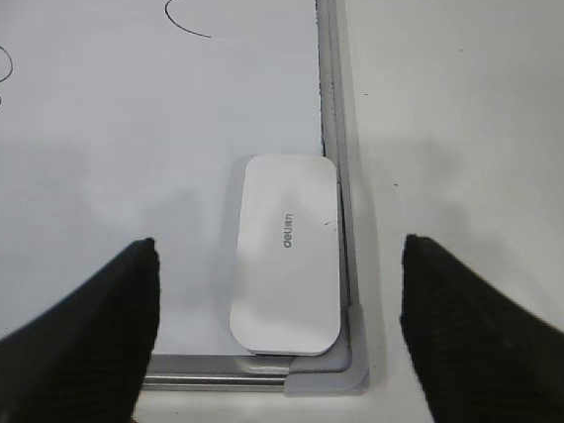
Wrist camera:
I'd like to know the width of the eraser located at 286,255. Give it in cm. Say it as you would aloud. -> Six centimetres.
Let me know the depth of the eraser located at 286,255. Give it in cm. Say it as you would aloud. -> Twenty-eight centimetres.
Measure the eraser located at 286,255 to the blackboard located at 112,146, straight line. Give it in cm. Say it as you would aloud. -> Seventeen centimetres.
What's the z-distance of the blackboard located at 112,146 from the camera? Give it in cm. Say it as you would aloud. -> Thirty-seven centimetres.
